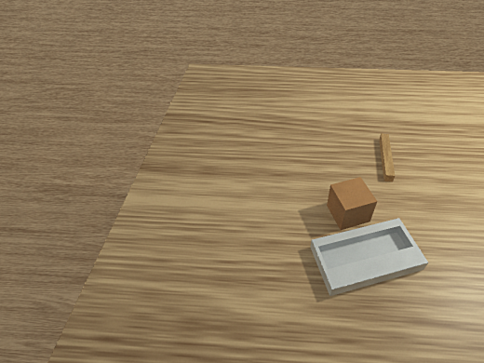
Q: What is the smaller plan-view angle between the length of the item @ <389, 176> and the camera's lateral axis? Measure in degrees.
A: ~79 degrees
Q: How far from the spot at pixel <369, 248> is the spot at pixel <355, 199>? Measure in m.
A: ~0.07m
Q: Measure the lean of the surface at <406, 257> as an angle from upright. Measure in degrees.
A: ~90 degrees
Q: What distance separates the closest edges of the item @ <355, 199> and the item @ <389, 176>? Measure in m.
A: ~0.06m
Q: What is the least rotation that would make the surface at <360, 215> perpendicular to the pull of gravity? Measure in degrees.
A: ~90 degrees
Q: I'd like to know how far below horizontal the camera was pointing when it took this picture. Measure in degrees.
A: ~48 degrees
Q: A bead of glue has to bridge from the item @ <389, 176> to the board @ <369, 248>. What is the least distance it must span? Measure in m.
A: ~0.09m
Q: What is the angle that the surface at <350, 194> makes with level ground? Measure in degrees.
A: ~0 degrees
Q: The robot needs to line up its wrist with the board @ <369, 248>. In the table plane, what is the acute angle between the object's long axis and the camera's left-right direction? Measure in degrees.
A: ~12 degrees
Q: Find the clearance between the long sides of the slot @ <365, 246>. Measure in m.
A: ~0.03m
